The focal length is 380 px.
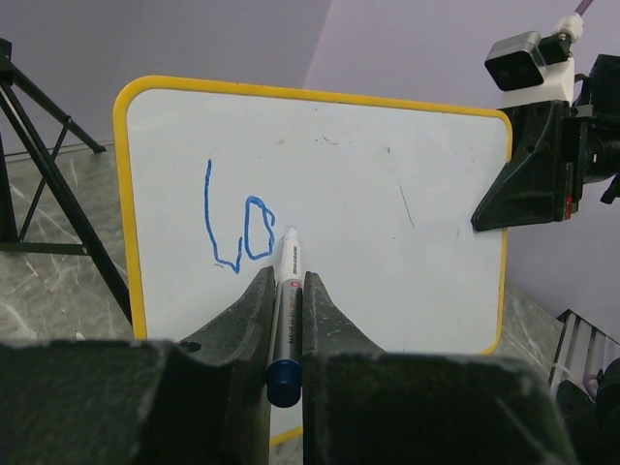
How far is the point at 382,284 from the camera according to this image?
10.36 inches

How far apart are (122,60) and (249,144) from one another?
485 millimetres

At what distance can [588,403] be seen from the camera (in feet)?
1.674

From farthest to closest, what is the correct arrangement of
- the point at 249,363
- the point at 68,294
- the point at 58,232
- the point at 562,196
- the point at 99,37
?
1. the point at 99,37
2. the point at 58,232
3. the point at 68,294
4. the point at 562,196
5. the point at 249,363

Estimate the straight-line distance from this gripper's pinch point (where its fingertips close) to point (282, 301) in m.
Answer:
0.022

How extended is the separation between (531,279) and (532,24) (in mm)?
436

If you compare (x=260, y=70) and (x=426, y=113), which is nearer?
(x=426, y=113)

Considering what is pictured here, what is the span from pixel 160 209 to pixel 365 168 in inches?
5.06

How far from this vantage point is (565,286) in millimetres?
677

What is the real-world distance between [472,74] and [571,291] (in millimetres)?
425

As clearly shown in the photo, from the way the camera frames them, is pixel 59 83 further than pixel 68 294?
Yes

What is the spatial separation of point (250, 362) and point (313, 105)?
177mm

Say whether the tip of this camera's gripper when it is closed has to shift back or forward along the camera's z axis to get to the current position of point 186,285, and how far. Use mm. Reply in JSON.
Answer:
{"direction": "forward", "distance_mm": 46}

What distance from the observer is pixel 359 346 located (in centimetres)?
7.9

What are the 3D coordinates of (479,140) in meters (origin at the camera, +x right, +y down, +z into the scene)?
(0.135, -0.074, 0.298)

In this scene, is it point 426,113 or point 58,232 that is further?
point 58,232

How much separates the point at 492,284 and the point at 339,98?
0.213 metres

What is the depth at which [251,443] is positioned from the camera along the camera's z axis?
8.2cm

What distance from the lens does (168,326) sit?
7.56 inches

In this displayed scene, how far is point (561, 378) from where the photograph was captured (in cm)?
55.2

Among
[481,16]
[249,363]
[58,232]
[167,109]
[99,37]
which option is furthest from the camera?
[481,16]

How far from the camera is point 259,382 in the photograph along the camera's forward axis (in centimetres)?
9.0

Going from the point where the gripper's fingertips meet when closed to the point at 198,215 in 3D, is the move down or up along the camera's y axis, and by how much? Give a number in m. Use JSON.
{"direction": "up", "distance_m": 0.028}

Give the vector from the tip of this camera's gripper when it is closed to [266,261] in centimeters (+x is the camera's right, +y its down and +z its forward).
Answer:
(-1.8, -0.3, 6.7)

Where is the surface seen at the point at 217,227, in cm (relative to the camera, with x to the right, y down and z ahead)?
(-4.8, -0.4, 20.0)

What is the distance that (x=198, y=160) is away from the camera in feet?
0.628

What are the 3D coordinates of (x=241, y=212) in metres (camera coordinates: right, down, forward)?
(-0.036, -0.012, 0.206)
